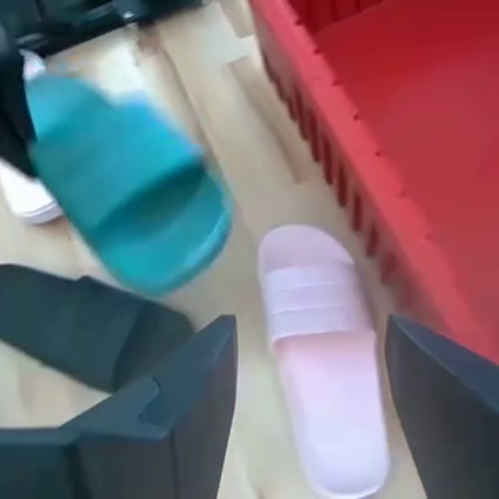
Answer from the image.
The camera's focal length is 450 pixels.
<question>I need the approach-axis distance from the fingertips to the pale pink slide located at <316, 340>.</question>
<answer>287mm or so.</answer>
